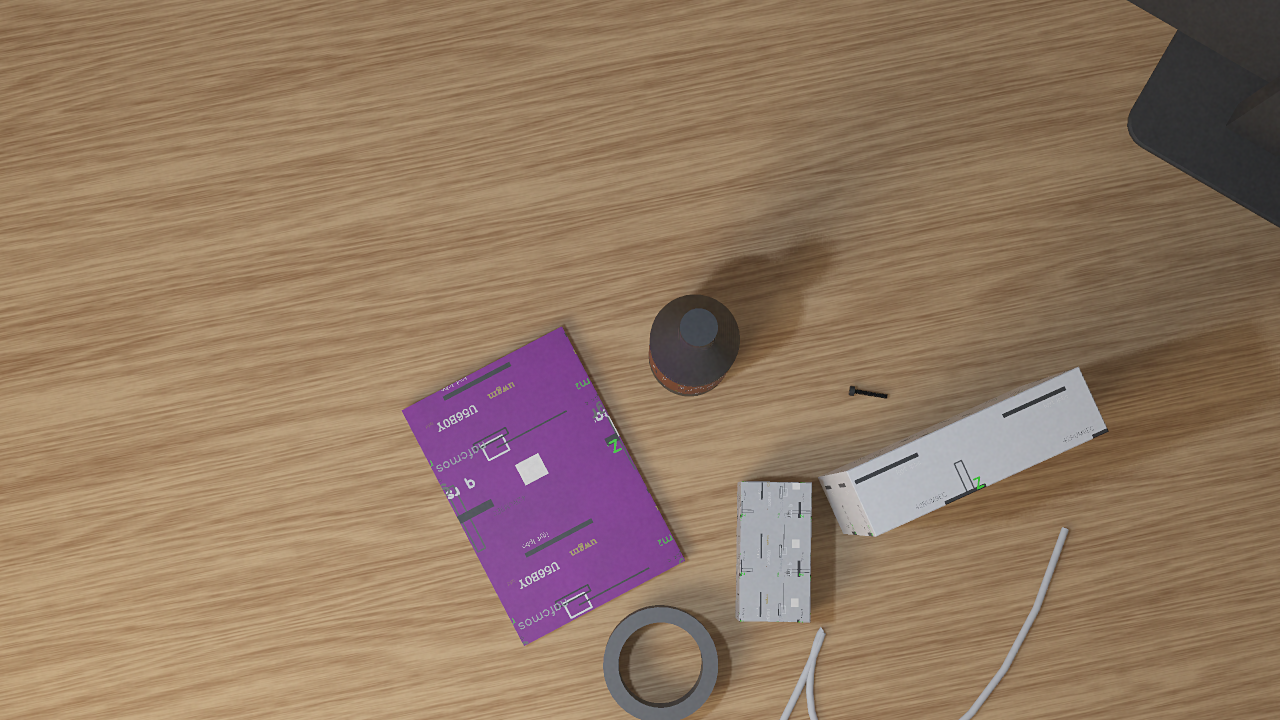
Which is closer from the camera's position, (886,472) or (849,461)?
(886,472)

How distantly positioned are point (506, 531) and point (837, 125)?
48.7 centimetres

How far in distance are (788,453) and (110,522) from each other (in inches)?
24.74

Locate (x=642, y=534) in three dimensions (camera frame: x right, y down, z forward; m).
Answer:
(0.002, 0.159, 1.963)

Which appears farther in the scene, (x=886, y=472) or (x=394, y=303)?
(x=394, y=303)

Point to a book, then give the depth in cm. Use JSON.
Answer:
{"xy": [543, 486], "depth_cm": 196.6}

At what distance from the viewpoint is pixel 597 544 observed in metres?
1.96

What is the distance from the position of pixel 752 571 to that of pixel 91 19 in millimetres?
803

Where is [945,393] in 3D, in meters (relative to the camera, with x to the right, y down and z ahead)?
(0.283, 0.031, 1.991)

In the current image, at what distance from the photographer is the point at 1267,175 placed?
78.57 inches

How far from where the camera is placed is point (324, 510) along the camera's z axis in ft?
6.50

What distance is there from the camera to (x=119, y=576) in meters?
1.98

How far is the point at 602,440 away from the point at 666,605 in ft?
0.53

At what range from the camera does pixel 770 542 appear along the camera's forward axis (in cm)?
190.9

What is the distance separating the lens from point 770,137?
200.8 cm

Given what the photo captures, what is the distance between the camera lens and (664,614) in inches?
75.89

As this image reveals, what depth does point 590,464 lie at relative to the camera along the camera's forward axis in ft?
6.46
